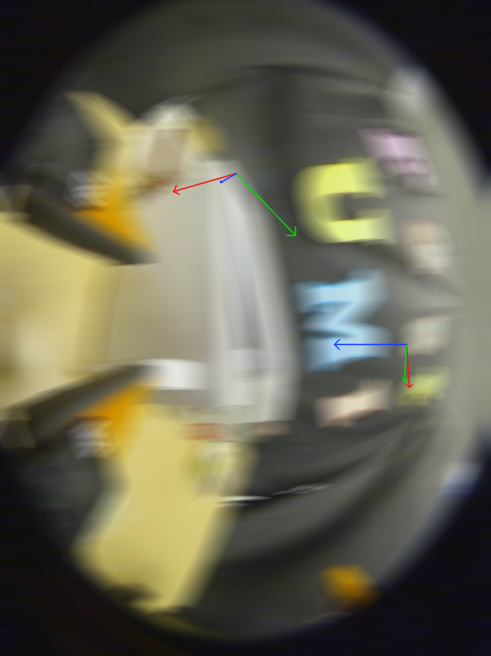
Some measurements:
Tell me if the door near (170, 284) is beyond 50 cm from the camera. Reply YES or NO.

NO

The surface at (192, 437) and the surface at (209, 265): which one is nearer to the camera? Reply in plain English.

In the comparison between the surface at (192, 437) and the surface at (209, 265), the closer to the camera is the surface at (209, 265).

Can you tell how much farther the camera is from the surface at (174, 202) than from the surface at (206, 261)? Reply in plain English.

Depth-wise, the surface at (174, 202) exceeds the surface at (206, 261) by 5.1 cm.

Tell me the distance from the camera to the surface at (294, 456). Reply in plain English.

Seen from the camera, the surface at (294, 456) lies at a depth of 91.0 cm.

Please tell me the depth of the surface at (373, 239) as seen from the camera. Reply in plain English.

The distance from the camera to the surface at (373, 239) is 65.9 cm.

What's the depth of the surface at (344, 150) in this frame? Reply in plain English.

From where the picture was taken, the surface at (344, 150) is about 55.0 cm away.

